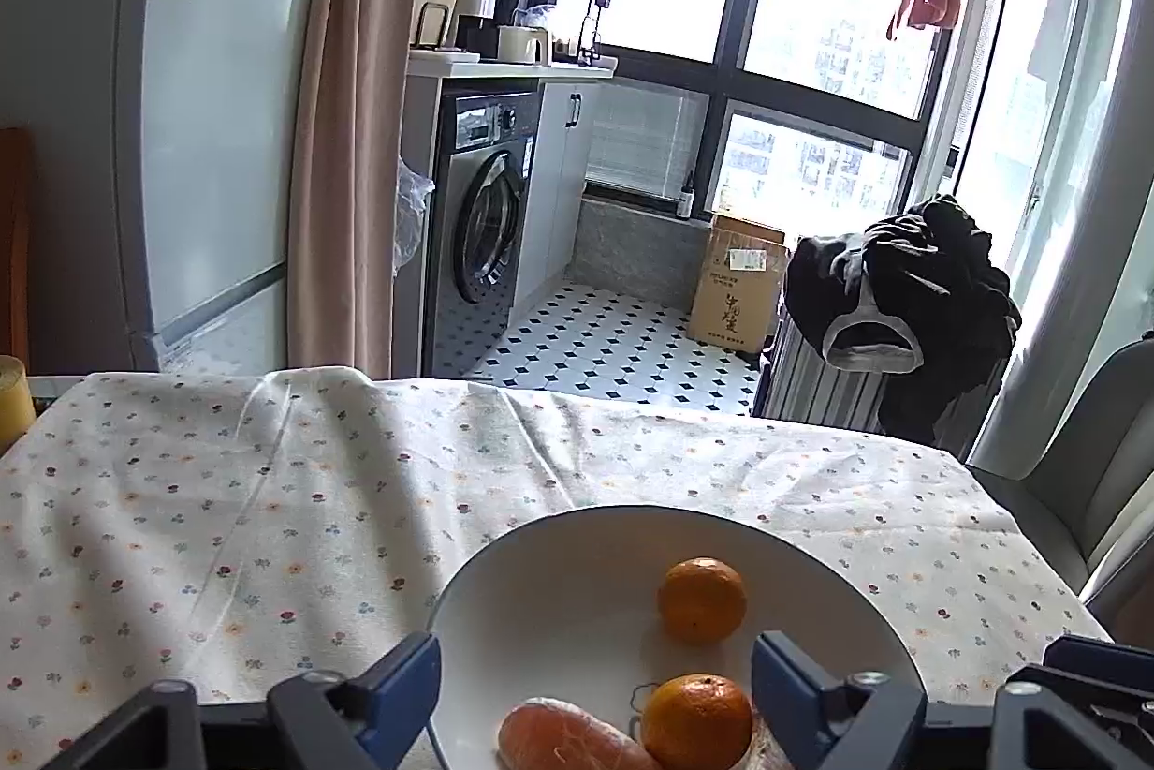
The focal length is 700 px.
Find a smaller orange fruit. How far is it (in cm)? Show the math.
Position in the image: (702, 596)
Edges: (660, 611), (745, 590)
Size in the image = √((745 - 660)² + (611 - 590)²) = 88 px
Physical size ≈ 4.0 cm
Distance = focal length × physical size / size in the image = 700 × 4.0 / 88 = 31.8 cm
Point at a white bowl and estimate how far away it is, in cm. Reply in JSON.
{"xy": [551, 608], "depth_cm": 30.3}
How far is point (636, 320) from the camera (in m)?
2.58
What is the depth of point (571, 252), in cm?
270.7
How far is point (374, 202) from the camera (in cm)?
113.4
